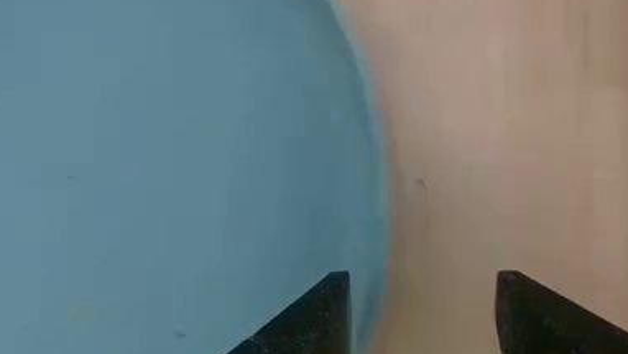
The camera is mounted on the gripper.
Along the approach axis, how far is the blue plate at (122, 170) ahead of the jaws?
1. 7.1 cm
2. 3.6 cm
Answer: 2.
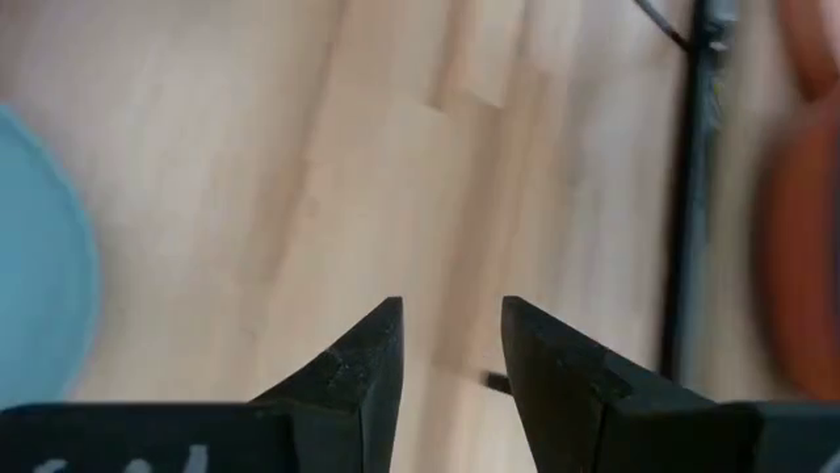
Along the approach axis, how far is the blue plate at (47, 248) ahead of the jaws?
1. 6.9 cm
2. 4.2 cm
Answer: 1.
